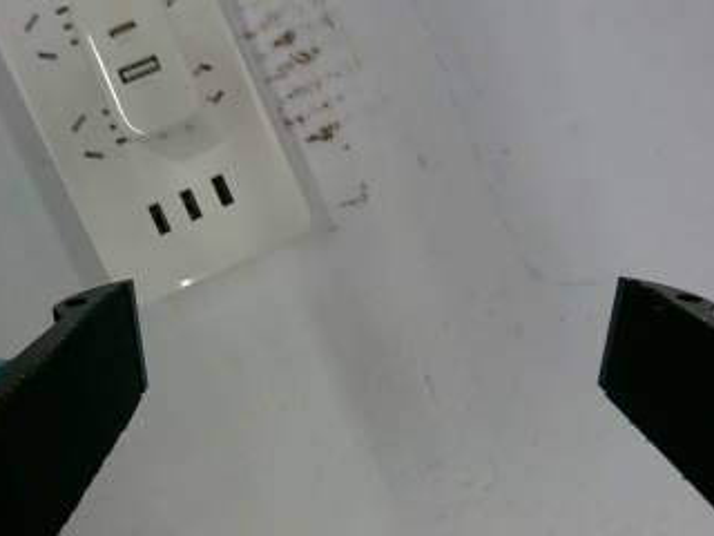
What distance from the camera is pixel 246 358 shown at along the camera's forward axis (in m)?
0.224

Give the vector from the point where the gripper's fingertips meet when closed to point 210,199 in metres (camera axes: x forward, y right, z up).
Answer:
(0.077, -0.058, 0.034)

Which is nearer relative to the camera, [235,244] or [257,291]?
[235,244]

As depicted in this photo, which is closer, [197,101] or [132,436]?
[197,101]

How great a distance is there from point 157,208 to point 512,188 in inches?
6.21

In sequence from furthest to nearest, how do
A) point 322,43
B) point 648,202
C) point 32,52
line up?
1. point 648,202
2. point 322,43
3. point 32,52

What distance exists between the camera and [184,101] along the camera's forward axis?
0.607 ft

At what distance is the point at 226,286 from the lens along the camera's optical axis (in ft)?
0.724

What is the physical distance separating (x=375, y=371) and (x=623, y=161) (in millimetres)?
152

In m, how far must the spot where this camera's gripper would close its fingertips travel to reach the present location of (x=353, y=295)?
0.115

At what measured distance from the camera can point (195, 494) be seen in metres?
0.226

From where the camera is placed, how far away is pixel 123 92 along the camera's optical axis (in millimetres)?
182

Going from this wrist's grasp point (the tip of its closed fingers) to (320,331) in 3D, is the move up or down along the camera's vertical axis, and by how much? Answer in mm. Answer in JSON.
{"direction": "down", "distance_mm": 23}

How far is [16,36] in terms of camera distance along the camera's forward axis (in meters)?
0.177

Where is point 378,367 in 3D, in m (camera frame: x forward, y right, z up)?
(0.231, 0.009, -0.047)

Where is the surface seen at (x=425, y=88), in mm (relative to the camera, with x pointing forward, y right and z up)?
(223, 30, 82)

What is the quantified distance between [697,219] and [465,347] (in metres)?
0.125

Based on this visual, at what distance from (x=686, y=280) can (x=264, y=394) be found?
20.8 cm

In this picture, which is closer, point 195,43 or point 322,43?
point 195,43

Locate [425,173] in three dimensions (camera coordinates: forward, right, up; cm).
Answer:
(22.6, 3.1, 4.4)

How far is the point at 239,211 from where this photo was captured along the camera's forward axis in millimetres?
191

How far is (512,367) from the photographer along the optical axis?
0.779 ft

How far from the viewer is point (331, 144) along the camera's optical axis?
22.1 cm

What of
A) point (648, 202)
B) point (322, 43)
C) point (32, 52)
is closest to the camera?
point (32, 52)

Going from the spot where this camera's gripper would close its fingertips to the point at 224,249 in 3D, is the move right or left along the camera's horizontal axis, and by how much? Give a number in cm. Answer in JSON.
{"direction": "left", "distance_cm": 5.3}

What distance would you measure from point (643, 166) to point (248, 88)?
7.25 inches

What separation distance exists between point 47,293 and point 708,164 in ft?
1.029
